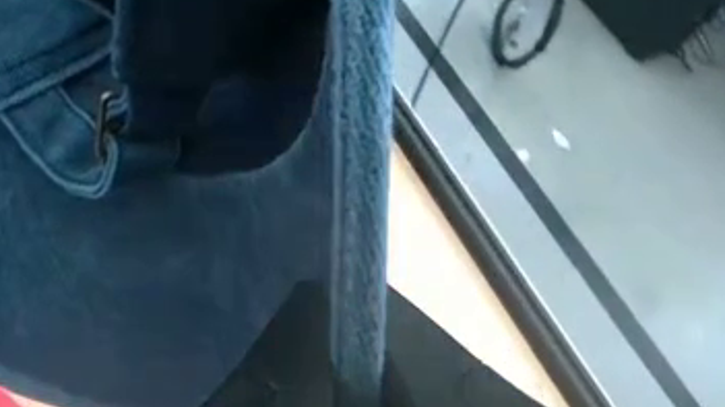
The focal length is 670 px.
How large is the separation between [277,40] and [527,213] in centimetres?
184.9

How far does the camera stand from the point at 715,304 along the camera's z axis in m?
2.034

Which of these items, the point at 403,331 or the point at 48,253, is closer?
the point at 403,331

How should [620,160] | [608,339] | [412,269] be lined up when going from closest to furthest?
[412,269], [608,339], [620,160]

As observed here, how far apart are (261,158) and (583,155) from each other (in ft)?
6.930

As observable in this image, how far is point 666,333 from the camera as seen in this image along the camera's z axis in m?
1.898

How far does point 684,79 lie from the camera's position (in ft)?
8.472

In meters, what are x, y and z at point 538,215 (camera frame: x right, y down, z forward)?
(0.477, 0.034, 1.931)

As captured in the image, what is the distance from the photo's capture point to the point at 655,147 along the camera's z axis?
2.306 metres

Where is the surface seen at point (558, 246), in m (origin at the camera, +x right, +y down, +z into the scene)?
(0.524, 0.118, 1.903)

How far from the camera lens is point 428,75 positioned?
2.059 metres

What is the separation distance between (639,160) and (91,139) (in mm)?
2282

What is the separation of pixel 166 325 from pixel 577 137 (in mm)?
2150

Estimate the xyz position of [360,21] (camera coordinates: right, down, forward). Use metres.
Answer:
(0.000, -0.019, 0.072)

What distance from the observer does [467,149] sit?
1.958 m

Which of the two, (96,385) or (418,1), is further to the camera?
(418,1)

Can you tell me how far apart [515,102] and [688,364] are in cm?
87.5

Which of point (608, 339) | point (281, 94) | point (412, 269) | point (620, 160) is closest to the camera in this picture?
point (281, 94)

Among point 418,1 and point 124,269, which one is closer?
point 124,269

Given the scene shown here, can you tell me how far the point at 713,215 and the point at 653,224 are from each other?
270 millimetres

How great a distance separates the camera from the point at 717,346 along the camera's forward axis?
6.404 ft

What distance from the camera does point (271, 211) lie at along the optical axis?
0.481ft

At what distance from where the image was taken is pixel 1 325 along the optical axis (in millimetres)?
157
